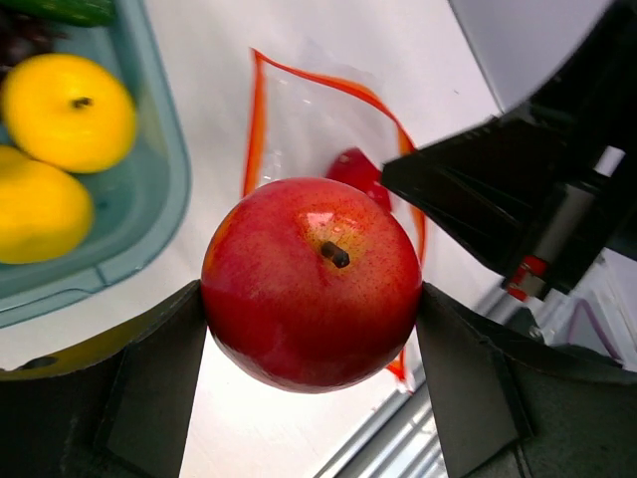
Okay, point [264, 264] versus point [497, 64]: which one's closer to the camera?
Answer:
point [264, 264]
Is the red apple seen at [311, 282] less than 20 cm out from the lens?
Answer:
Yes
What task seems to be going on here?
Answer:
The gripper seems to be moving a piece of fruit between the bin and the clear bag.
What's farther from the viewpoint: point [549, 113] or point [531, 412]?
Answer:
point [549, 113]
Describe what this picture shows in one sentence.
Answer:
A dark gripper holds a shiny red apple above a white surface, with a clear orange-edged bag behind it and a blue-grey bin of yellow fruit and other produce at the left.
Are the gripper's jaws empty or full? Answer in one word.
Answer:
Full
